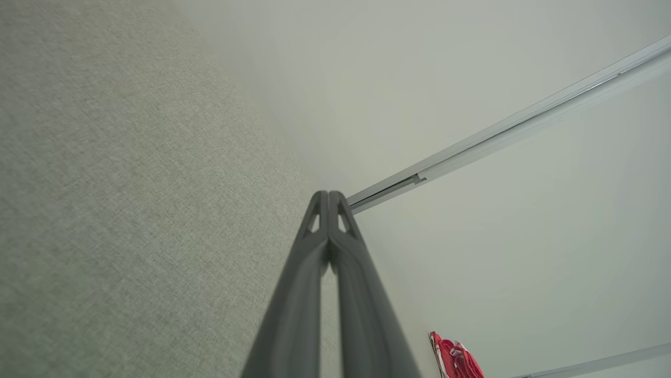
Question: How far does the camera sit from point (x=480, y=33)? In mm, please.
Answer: 546 millimetres

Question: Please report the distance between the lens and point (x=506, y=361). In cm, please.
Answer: 97.6 centimetres

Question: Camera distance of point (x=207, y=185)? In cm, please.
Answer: 21.9 centimetres

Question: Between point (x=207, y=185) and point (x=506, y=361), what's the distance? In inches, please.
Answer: 50.9 inches

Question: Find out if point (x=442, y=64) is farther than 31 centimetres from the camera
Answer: Yes

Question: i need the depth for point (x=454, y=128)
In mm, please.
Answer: 642 millimetres

